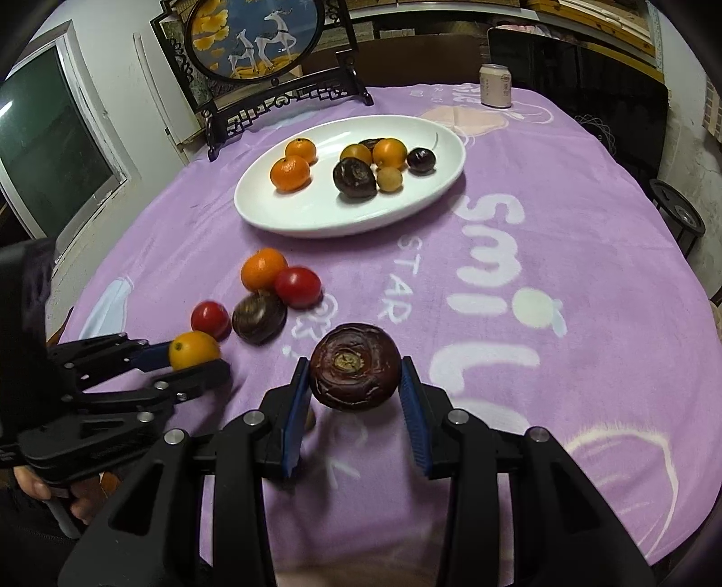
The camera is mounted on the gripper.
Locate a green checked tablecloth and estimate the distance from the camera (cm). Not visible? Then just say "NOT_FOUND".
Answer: NOT_FOUND
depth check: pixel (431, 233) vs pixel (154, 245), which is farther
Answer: Pixel (154, 245) is further.
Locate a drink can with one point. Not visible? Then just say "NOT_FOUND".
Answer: (495, 86)
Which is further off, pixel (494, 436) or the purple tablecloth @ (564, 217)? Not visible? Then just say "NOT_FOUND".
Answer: The purple tablecloth @ (564, 217), by depth.
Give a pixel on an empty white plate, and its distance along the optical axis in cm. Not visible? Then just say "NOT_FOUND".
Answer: NOT_FOUND
